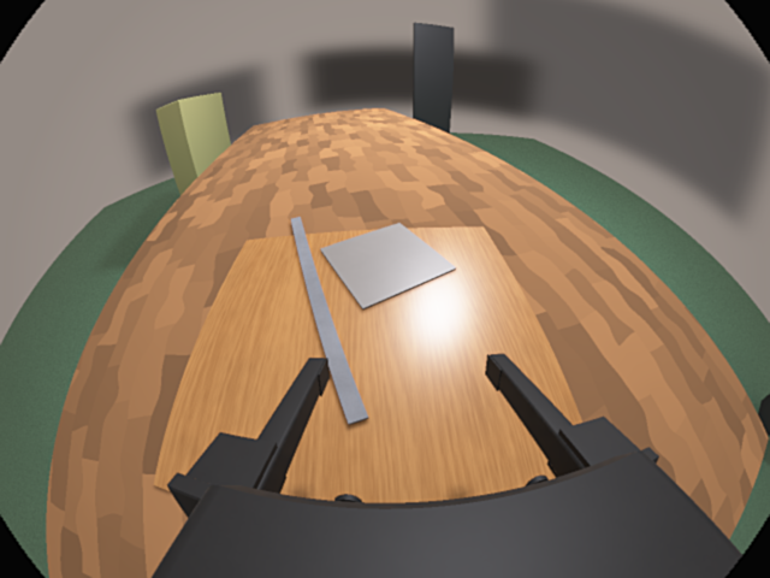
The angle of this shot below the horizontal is 43 degrees.
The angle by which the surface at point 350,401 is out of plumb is 90 degrees.
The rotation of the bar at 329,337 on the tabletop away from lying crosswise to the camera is 68 degrees.
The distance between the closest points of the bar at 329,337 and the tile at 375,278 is 1.2cm.
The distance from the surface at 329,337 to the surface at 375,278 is 8.0cm.
